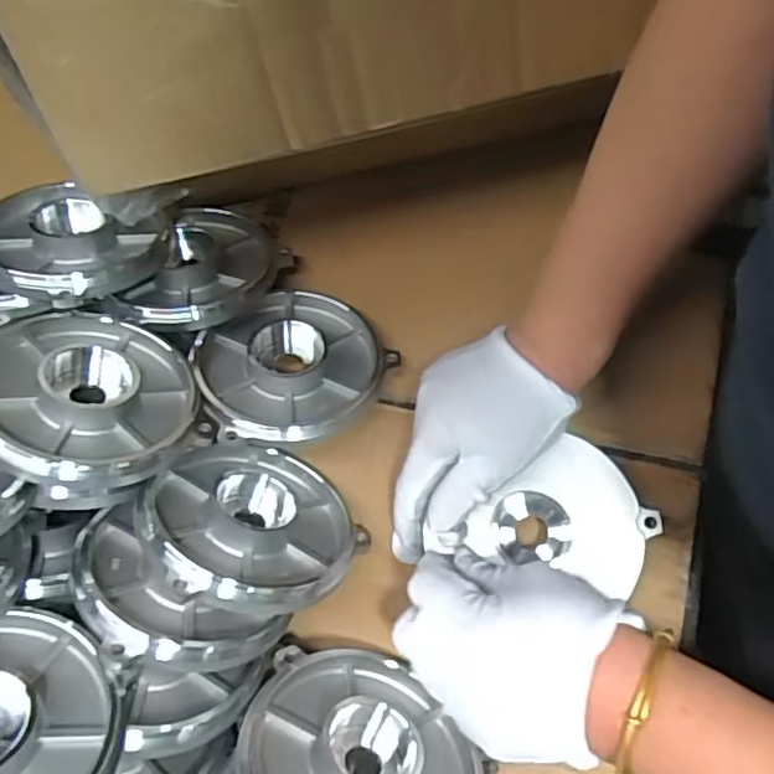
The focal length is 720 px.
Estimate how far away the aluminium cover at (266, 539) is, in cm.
37.4
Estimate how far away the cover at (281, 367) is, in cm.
42.8
